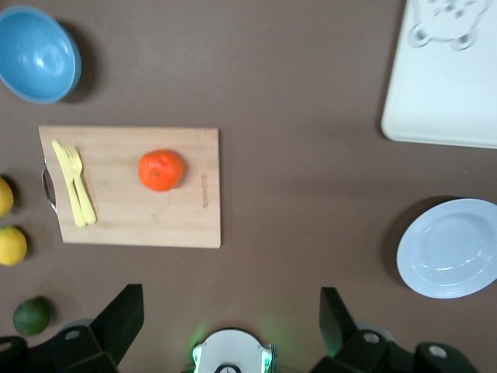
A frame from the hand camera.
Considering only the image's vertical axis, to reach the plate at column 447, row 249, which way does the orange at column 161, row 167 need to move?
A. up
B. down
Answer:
B
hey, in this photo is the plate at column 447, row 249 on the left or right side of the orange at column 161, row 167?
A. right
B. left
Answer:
A
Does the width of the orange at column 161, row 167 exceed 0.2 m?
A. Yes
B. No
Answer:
B
